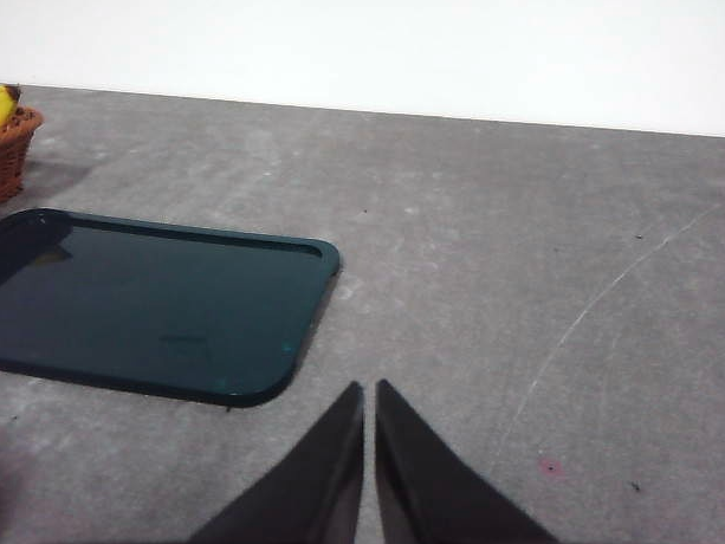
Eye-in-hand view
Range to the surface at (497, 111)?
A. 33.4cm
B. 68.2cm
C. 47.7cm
B. 68.2cm
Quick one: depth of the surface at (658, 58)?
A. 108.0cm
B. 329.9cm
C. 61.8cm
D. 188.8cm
C. 61.8cm
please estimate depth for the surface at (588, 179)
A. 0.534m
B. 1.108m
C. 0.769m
A. 0.534m
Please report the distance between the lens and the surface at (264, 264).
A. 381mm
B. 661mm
A. 381mm
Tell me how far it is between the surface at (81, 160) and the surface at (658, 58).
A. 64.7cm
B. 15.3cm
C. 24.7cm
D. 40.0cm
A. 64.7cm
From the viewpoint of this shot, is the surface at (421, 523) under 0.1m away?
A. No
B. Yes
B. Yes
